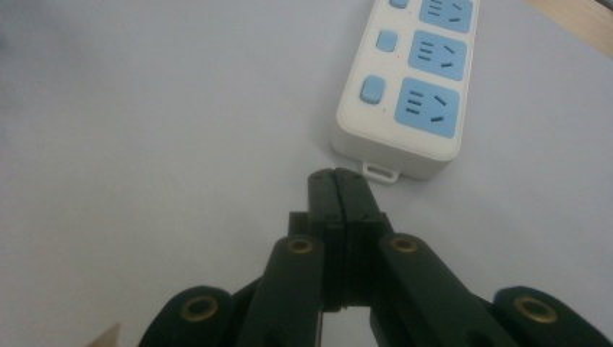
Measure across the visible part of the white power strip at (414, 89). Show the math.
Actual span: about 7.0 cm
Opposite edges: (348, 81), (466, 96)
Apparent span = sqrt((466 - 348)^2 + (96 - 81)^2) = 119 px
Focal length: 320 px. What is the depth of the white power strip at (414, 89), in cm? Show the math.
Distance from the camera = focal length * actual span / apparent span = 320 * 7.0 / 119 = 18.8 cm
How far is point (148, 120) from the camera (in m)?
0.20
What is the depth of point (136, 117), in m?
0.20
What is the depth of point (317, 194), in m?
0.09
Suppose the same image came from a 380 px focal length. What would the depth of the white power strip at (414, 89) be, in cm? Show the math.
Distance from the camera = focal length * actual span / apparent span = 380 * 7.0 / 119 = 22.4 cm
